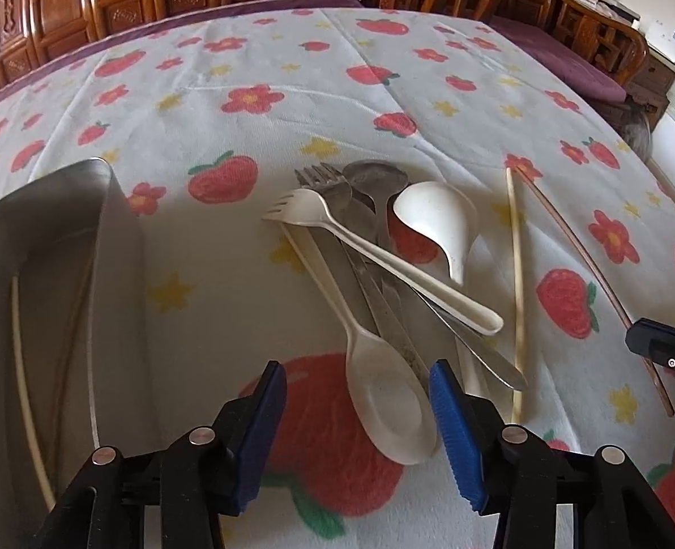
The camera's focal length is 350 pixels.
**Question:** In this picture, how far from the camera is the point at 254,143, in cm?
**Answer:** 24.1

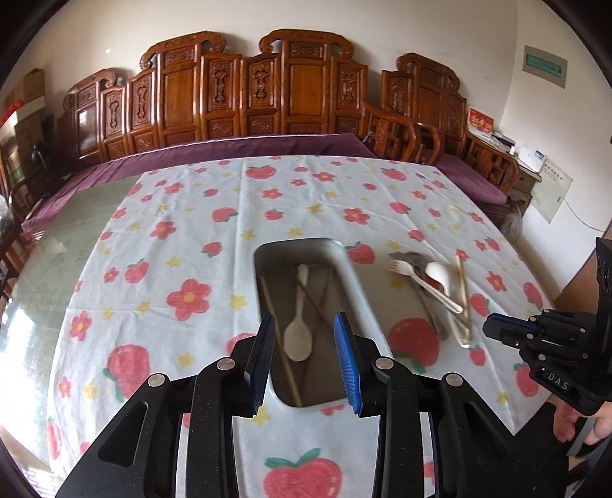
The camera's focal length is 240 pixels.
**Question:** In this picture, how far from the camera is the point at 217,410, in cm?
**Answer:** 5.5

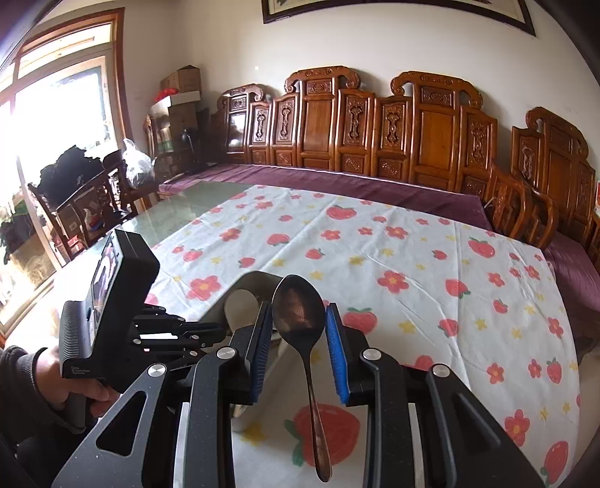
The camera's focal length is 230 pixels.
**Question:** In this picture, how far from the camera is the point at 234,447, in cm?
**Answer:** 18.0

